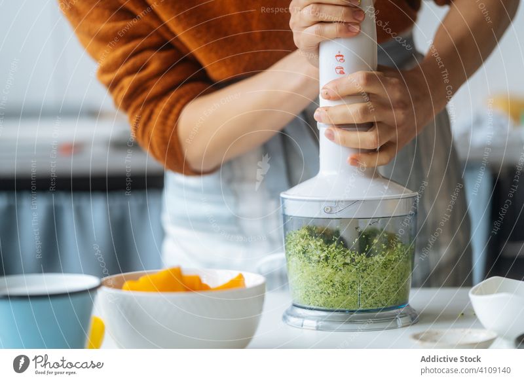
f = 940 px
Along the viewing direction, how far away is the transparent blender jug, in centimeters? 83.5 centimeters.
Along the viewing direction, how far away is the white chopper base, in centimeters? 85.1 centimeters.
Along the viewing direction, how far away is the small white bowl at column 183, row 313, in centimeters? 76.4 centimeters.
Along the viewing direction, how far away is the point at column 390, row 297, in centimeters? 85.6 centimeters.
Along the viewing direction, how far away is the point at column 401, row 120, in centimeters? 90.3 centimeters.
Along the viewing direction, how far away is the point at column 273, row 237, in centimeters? 112.8 centimeters.
